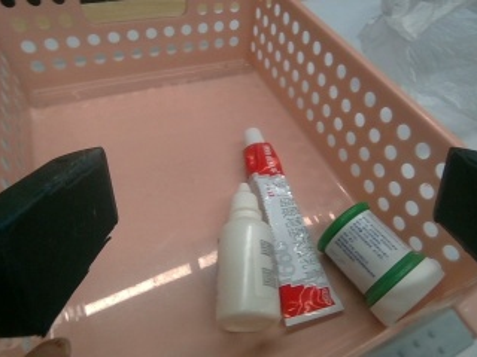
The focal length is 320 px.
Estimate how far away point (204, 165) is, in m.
0.233
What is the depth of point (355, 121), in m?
0.206
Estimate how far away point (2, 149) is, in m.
0.172
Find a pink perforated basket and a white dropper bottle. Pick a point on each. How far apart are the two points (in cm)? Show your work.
Pink perforated basket: pixel (148, 88), depth ≈ 28.1 cm
White dropper bottle: pixel (246, 308), depth ≈ 14.5 cm
Difference in the image plane ≈ 16.5 cm
Depth difference = 28.1 - 14.5 = 13.6 cm
Distance = sqrt(difference in the image plane^2 + depth difference^2) = sqrt(16.5^2 + 13.6^2) = 21.4 cm
